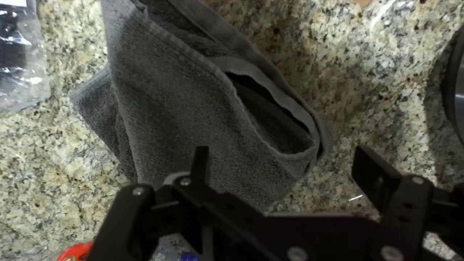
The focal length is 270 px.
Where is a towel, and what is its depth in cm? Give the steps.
Location: (170, 119)
Edge pixels: (104, 26), (279, 198)
Apparent size = √((279 - 104)² + (198 - 26)²) = 245 px
Real size ≈ 22.6 cm
Distance from the camera = focal length × real size / apparent size = 270 × 22.6 / 245 = 24.9 cm
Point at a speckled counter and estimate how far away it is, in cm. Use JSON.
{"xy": [362, 79], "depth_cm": 28.2}
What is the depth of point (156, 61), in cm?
22.0
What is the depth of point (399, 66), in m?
0.276
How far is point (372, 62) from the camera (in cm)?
27.6
